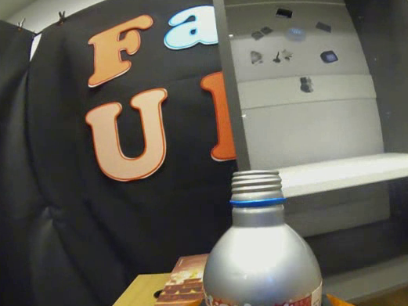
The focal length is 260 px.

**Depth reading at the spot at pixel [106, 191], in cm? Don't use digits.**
eighty-four centimetres

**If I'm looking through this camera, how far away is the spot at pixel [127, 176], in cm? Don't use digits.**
eighty-two centimetres

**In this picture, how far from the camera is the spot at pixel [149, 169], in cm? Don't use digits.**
eighty-one centimetres

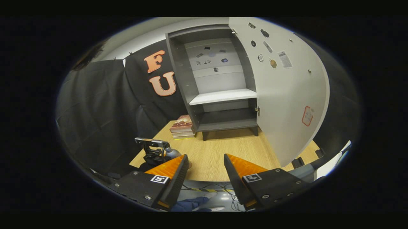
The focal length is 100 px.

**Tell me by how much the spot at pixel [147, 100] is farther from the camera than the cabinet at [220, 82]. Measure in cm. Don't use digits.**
seventeen centimetres

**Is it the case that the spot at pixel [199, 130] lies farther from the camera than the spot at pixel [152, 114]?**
no

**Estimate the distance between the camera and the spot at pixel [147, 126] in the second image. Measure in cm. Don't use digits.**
one hundred four centimetres

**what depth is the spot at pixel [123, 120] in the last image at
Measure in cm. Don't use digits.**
eighty-seven centimetres

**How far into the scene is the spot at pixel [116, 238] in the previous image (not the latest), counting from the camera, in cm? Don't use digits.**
eighty-three centimetres

